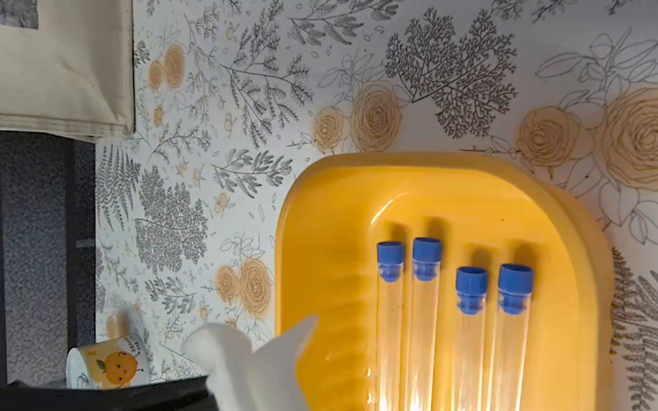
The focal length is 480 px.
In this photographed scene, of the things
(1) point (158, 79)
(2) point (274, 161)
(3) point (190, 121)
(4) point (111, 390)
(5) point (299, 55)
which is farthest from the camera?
(1) point (158, 79)

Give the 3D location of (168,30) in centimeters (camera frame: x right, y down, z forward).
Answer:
(-15.4, -15.9, 47.2)

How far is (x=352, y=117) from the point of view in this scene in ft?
1.01

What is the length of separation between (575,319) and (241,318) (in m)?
0.27

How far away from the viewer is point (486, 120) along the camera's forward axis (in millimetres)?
242

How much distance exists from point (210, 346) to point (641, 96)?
0.621 feet

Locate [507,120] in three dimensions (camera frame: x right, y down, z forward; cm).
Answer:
(8.9, -3.9, 23.4)

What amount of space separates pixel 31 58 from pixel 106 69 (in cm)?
6.8

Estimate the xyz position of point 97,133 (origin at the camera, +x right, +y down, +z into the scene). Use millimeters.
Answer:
(-254, -74, 541)

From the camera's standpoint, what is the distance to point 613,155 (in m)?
0.20

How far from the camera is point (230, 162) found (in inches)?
16.11

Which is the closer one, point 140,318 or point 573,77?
point 573,77

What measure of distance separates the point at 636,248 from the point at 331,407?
0.18m

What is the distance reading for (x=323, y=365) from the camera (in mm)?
283

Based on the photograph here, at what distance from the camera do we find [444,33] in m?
0.26

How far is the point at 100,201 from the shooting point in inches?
24.41

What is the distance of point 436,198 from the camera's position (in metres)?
0.26

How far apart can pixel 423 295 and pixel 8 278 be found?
1.980 ft

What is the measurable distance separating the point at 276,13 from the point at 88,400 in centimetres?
29.2

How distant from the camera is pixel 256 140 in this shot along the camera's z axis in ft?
1.25

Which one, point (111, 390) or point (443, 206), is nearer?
point (111, 390)

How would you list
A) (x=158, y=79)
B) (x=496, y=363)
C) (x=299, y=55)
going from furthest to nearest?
(x=158, y=79) > (x=299, y=55) > (x=496, y=363)

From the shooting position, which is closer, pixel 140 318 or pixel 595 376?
pixel 595 376
